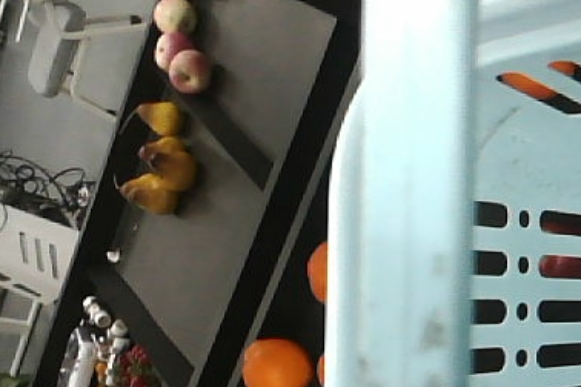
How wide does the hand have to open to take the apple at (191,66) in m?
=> 0.08 m
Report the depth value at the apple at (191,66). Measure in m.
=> 1.43 m
